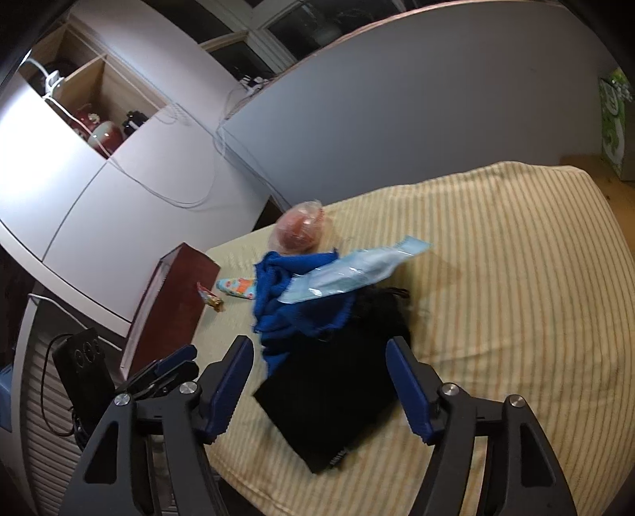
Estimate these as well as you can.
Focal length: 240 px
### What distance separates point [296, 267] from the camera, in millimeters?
That's 268 mm.

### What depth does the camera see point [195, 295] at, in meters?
0.429 m from the camera.

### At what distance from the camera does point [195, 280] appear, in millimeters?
Roughly 432 mm from the viewpoint.

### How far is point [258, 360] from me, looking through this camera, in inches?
Looks like 10.9 in.

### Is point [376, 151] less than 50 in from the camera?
yes

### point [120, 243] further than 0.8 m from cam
no

